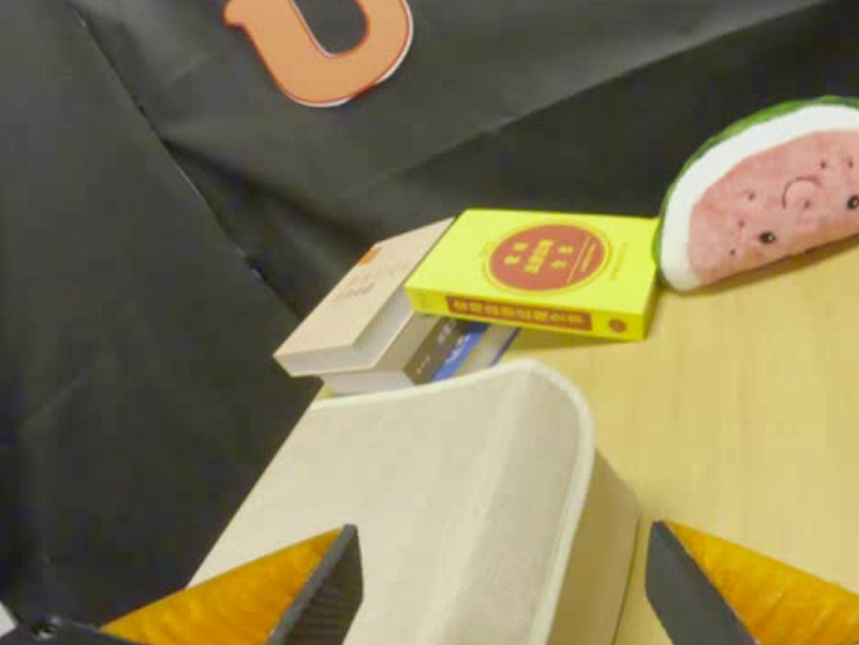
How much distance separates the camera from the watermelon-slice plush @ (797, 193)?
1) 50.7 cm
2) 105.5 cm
1) 50.7 cm
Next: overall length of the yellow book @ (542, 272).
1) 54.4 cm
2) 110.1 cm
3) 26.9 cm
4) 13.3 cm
3) 26.9 cm
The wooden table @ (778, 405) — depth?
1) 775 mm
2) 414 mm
2) 414 mm
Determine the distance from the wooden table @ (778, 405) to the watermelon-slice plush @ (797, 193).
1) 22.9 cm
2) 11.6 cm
1) 22.9 cm
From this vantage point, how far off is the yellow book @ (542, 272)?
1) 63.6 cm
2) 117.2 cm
1) 63.6 cm
